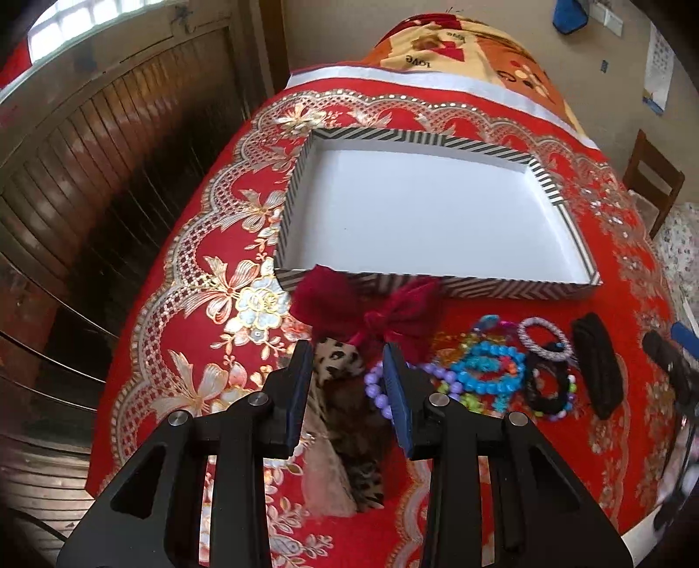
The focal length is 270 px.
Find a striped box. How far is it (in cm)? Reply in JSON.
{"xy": [370, 282], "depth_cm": 20.1}
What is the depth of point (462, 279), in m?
0.192
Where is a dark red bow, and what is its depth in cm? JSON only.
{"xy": [326, 302], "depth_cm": 18.9}
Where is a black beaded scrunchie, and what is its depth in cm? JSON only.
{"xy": [554, 409], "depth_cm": 15.9}
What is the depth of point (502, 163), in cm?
31.9
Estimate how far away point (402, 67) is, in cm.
39.0
